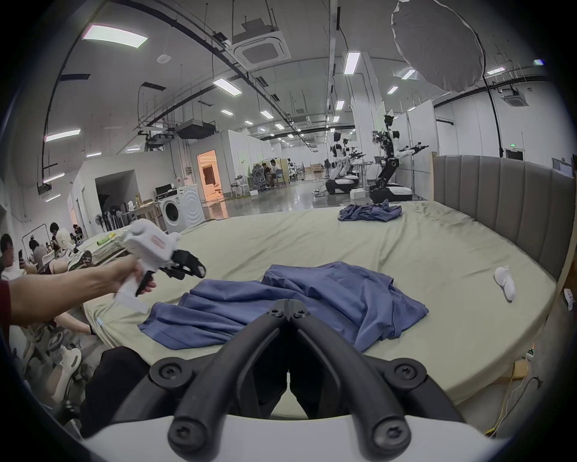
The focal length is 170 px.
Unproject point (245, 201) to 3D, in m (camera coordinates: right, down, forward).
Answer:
(-1.341, -0.931, 5.274)

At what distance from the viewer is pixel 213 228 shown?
1.071 metres

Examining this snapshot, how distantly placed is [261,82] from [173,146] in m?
4.781

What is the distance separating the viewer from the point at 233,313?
33.1cm

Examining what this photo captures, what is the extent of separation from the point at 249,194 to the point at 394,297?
21.708 ft

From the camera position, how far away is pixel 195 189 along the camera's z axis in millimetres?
2824

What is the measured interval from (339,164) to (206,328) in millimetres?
4256

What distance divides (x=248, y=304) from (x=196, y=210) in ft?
9.942

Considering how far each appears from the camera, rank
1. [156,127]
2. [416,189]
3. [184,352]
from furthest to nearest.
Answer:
1. [156,127]
2. [416,189]
3. [184,352]

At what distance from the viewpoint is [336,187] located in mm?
3996

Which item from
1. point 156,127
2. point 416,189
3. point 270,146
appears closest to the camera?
point 416,189

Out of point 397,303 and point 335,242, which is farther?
point 335,242

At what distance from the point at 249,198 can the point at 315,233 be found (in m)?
5.421

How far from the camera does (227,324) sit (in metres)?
0.302

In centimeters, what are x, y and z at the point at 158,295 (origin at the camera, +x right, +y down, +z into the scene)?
(-41.8, 20.6, 42.5)

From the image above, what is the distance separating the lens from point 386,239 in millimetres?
575

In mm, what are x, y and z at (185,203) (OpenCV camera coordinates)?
(-1762, -478, 2579)

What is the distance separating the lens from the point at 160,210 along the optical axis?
290.6cm

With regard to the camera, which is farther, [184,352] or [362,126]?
[362,126]

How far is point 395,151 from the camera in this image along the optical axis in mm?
2022

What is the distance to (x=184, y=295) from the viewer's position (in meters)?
0.387

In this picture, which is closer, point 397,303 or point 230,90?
point 397,303

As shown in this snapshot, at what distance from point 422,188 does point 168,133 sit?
8.788 metres
